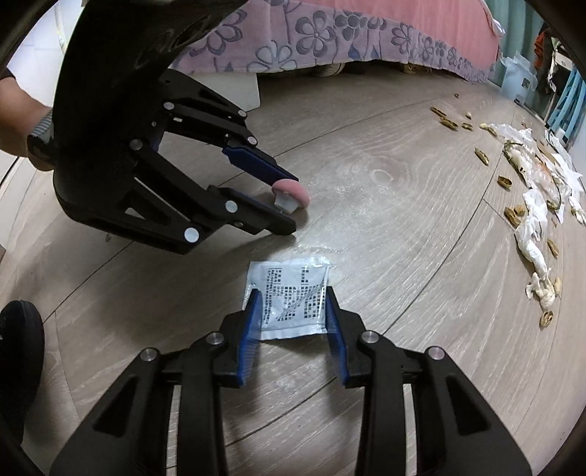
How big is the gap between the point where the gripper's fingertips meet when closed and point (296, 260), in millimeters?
26

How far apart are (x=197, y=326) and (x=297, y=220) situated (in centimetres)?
9.3

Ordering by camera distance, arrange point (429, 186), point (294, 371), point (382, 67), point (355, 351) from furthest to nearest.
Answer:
1. point (382, 67)
2. point (429, 186)
3. point (294, 371)
4. point (355, 351)

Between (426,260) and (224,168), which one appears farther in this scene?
(224,168)

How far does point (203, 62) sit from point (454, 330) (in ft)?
0.96

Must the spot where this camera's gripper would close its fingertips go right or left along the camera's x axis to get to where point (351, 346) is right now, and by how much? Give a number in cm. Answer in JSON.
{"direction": "right", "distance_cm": 2.1}

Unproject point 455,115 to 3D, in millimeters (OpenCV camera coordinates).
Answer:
(272, -210, 250)

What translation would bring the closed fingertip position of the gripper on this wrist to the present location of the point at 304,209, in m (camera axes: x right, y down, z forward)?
(0.007, -0.059, 0.024)

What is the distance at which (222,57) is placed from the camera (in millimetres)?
154

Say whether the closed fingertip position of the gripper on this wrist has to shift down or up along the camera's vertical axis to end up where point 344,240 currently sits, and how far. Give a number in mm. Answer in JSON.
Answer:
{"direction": "up", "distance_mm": 38}

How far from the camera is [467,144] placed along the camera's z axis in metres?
0.20

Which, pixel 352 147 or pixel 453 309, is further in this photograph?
pixel 352 147

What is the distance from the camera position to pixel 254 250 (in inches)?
5.48

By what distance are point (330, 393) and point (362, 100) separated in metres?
0.32

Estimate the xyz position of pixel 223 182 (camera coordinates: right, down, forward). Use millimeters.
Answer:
(-56, -50, 174)

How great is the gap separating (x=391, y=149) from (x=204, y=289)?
7.89 inches

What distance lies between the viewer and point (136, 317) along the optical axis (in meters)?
0.12

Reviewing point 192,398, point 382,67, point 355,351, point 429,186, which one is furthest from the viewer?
point 382,67

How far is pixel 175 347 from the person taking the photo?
0.11 m

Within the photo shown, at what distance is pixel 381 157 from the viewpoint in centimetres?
18.1

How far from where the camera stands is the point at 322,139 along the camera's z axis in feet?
0.64

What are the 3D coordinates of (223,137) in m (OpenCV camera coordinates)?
(-0.041, -0.063, 0.120)

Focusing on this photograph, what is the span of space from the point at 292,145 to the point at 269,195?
0.202 ft

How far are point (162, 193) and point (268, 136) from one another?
5.89 inches

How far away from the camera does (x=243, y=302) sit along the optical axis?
122 mm

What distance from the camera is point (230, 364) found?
66 millimetres

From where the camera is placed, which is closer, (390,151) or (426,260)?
(426,260)
